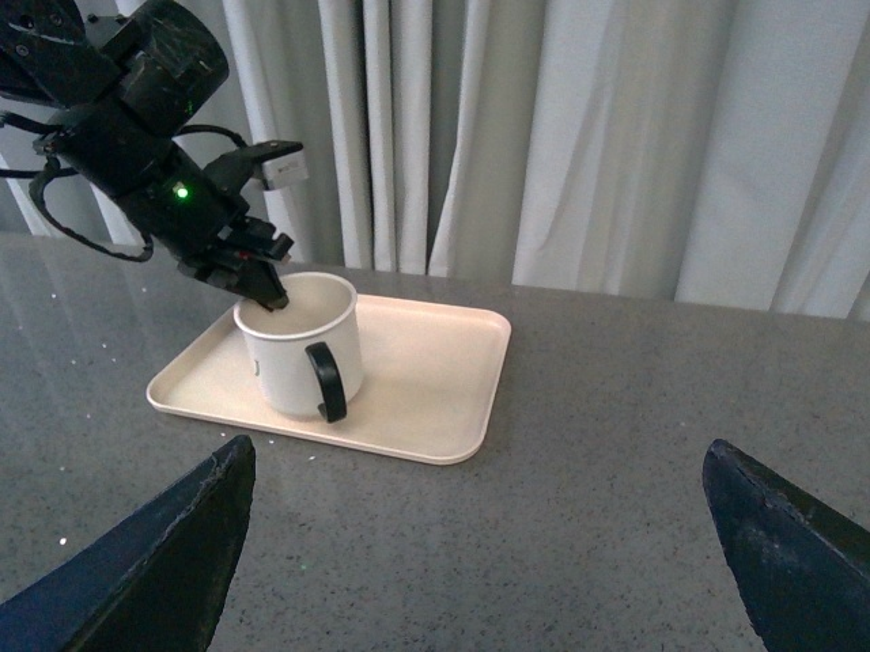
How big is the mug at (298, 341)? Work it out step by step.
Real size ≈ 12.3 cm
Edges: (293, 274), (304, 418)
Size in the image = √((304 - 293)² + (418 - 274)²) = 144 px
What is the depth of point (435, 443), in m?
0.438
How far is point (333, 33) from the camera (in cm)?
54.7
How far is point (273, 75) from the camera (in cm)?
60.3
